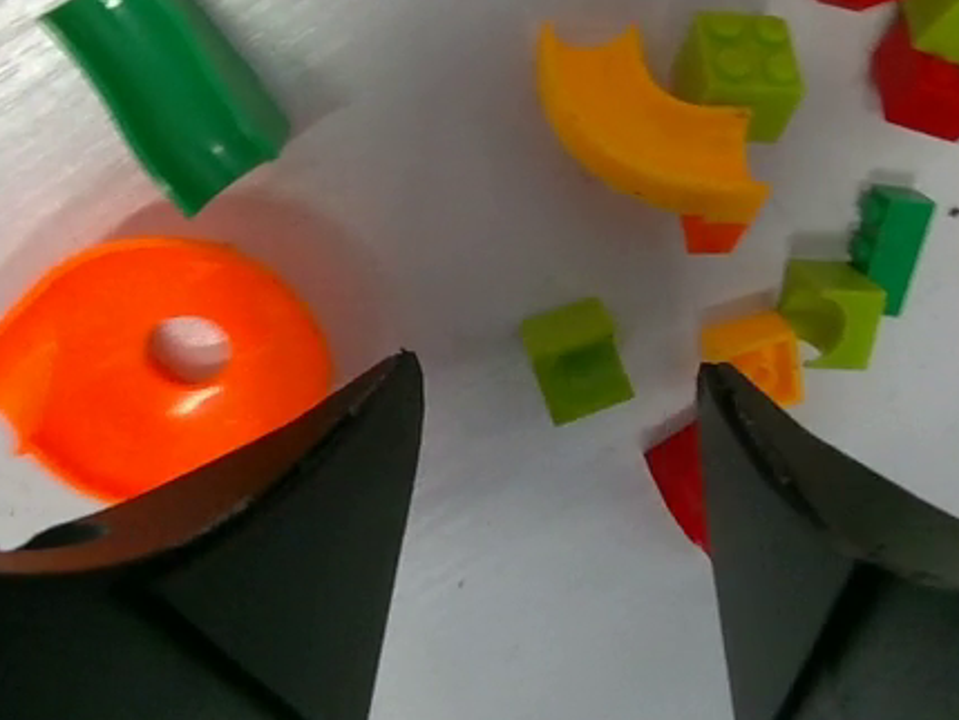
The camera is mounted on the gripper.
Question: After turning this image 90 degrees to the left, is the tiny orange cube at <761, 345> in the bottom or top half?
Answer: Top.

Question: If one sentence says the green brick at <736, 59> is not left of centre and another says the green brick at <736, 59> is not right of centre, which sentence is wrong, the first or the second?
Answer: The second.

Question: When handing tools across in bottom-to-top image order, which of the green brick at <736, 59> or the tiny orange cube at <761, 345> passes over first?
Answer: The tiny orange cube.

Question: Which vertical edge of the picture, left or right, is furthest from the green brick at <736, 59>?
Answer: Left.

